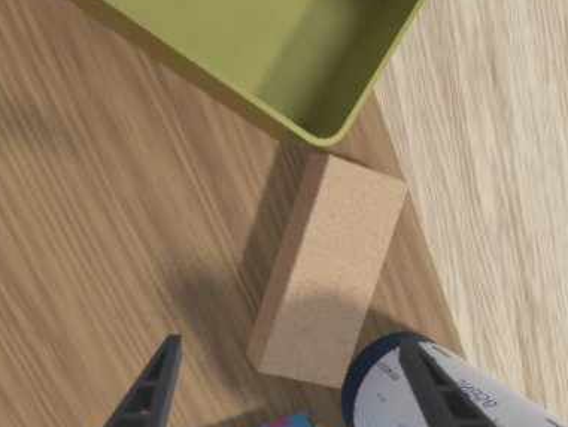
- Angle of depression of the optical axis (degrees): 69°
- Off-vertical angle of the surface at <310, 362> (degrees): 90°
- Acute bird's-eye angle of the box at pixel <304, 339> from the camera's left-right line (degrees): 71°
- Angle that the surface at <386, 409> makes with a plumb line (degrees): 0°
